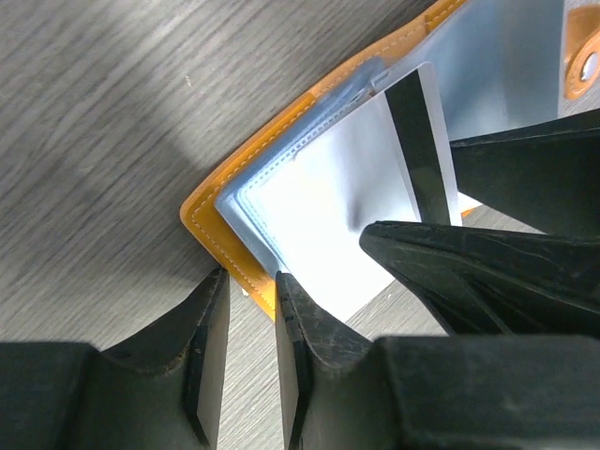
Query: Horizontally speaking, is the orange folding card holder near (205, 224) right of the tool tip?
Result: No.
